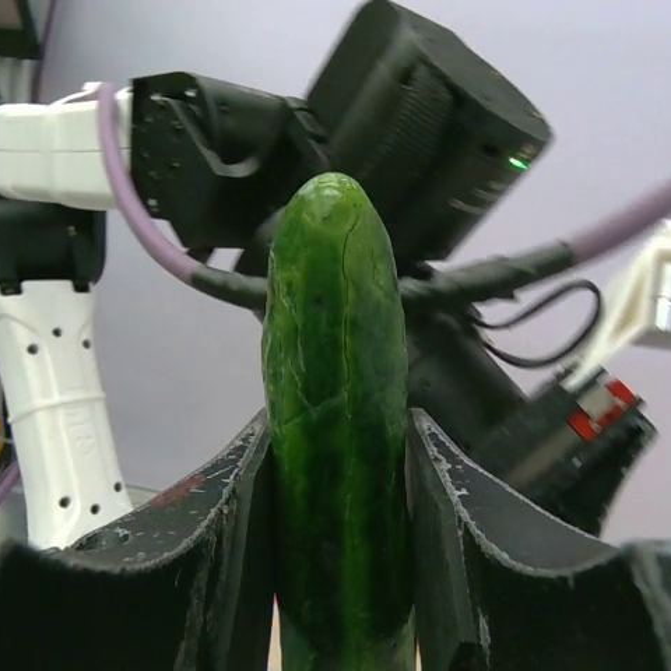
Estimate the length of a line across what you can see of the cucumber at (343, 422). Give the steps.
Actual size ≈ 2.6 cm
Endpoints: (269, 424), (407, 421)
Apparent size = √((407 - 269)² + (424 - 421)²) = 138 px
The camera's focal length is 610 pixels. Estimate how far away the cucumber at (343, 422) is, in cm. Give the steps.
Distance from the camera = focal length · actual size / apparent size = 610 · 2.6 / 138 = 11.5 cm
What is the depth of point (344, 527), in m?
0.11
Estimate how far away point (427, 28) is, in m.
0.18
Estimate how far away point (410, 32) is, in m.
0.17
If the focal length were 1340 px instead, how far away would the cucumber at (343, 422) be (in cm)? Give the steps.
Distance from the camera = focal length · actual size / apparent size = 1340 · 2.6 / 138 = 25.2 cm
